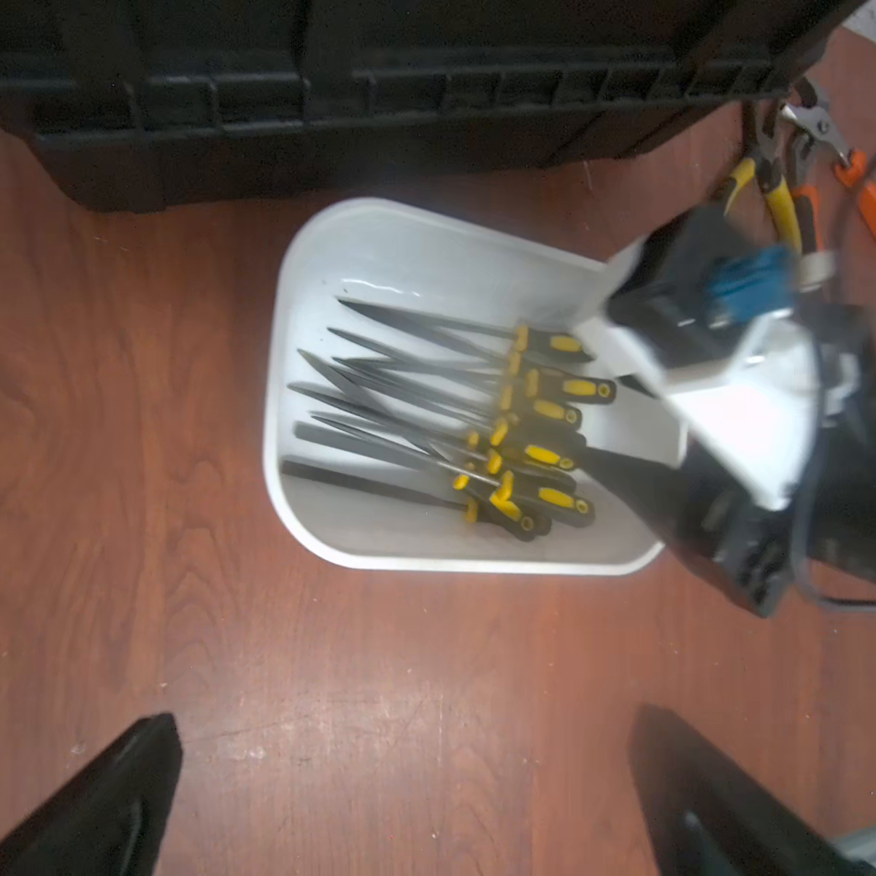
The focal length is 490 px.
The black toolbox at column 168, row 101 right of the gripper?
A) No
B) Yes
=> A
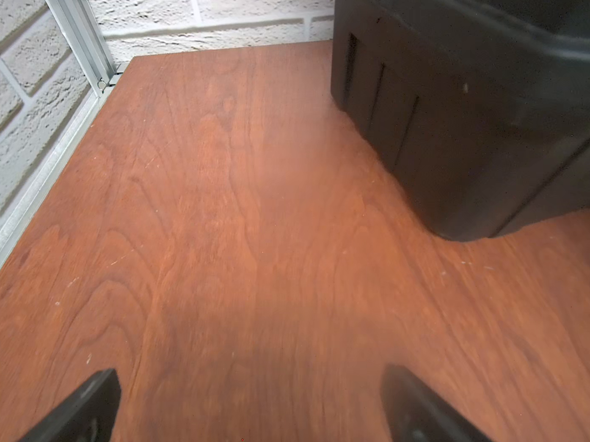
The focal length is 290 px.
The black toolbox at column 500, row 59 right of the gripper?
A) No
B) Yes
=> B
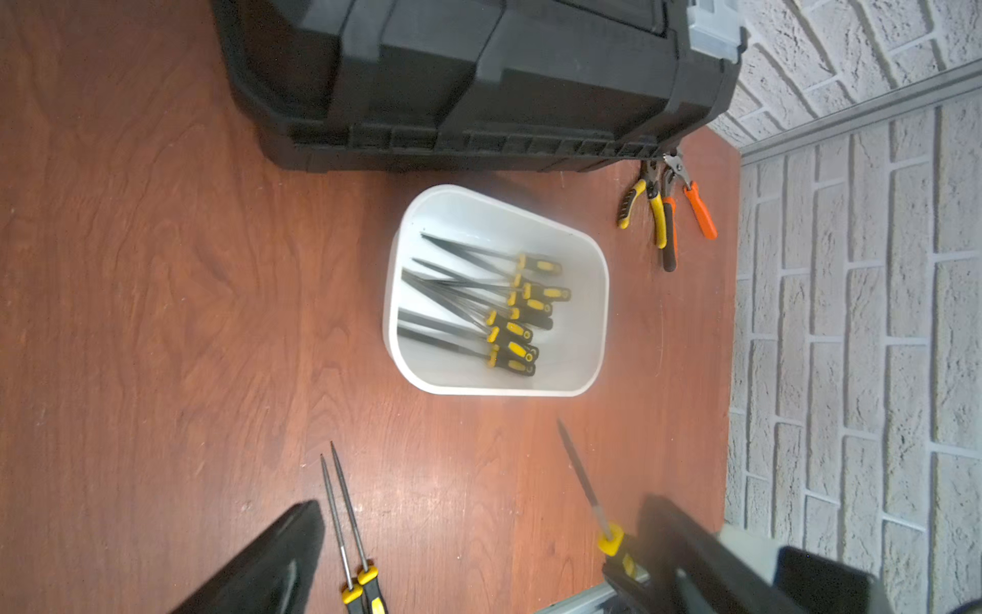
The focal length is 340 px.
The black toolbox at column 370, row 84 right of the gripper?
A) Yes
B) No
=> B
